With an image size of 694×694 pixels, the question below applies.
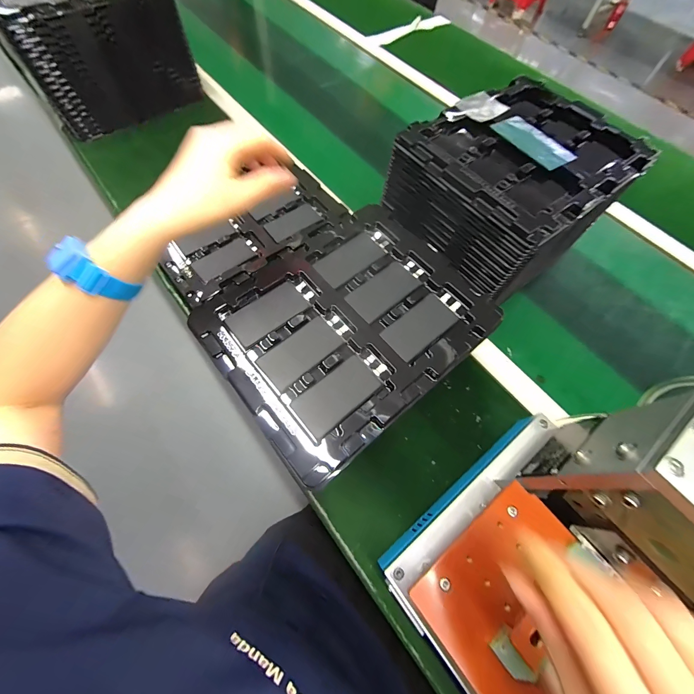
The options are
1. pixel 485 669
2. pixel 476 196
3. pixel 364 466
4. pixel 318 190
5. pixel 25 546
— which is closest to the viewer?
pixel 25 546

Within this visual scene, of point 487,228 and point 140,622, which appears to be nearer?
point 140,622

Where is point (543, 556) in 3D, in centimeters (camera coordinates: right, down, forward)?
(10.4, 11.1, 16.9)

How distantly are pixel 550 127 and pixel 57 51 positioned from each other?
822 mm

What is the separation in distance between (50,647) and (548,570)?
0.825ft

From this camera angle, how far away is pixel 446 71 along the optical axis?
1.009m

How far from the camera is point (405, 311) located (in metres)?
0.346

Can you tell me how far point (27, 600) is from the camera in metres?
0.158

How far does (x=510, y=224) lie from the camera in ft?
1.069

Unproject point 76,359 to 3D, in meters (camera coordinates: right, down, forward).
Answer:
(-0.236, 0.011, 0.268)

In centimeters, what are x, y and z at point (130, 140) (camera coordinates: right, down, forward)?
(-45.1, -43.0, 63.2)

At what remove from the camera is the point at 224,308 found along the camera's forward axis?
12.98 inches

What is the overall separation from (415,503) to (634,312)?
1.612ft

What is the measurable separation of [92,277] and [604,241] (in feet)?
2.527

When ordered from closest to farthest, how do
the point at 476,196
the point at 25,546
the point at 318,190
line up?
the point at 25,546 < the point at 476,196 < the point at 318,190

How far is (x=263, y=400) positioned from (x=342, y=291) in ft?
0.485

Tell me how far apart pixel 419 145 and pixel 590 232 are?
0.425 meters

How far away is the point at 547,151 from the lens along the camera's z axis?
383 mm

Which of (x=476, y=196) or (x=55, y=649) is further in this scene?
(x=476, y=196)

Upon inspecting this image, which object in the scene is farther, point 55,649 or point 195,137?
point 195,137

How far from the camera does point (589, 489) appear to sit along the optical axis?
8.83 inches

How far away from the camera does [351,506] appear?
1.240ft

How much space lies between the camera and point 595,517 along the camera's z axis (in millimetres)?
254
